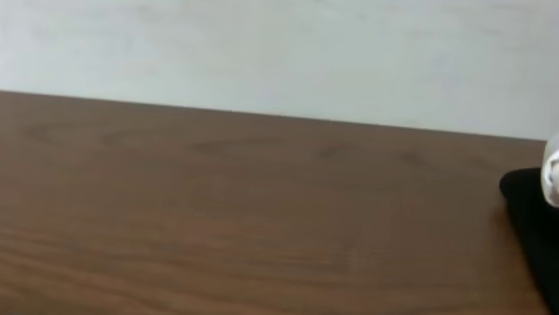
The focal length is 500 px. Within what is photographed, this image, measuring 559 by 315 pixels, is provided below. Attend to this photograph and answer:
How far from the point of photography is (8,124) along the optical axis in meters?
0.566

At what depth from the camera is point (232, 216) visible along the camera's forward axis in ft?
1.406

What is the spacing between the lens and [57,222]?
408mm

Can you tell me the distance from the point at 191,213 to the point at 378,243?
0.161 m

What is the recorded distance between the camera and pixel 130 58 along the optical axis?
2.028ft

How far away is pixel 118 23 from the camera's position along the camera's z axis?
0.600 metres

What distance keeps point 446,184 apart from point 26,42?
53.0cm

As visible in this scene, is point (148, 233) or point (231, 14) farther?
point (231, 14)

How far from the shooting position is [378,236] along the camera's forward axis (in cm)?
41.5

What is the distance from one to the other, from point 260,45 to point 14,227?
33.2cm

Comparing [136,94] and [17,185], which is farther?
[136,94]

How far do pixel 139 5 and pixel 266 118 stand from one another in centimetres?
20.0

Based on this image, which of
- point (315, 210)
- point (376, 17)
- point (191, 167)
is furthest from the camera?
point (376, 17)

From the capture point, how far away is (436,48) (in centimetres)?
56.9

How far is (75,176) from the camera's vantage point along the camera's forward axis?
0.472 meters

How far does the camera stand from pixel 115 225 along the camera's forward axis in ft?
1.340

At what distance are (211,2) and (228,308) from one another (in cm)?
37.3

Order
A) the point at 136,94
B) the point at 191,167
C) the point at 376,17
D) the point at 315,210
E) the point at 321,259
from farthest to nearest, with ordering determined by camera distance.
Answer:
the point at 136,94
the point at 376,17
the point at 191,167
the point at 315,210
the point at 321,259

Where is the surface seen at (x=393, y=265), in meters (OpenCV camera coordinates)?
(0.089, 0.084, 0.383)

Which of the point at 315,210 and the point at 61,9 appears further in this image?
the point at 61,9

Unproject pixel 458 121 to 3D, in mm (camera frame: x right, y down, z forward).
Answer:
(218, -43, 603)

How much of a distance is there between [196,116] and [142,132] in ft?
0.243

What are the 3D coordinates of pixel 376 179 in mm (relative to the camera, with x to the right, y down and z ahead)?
(98, 23, 500)
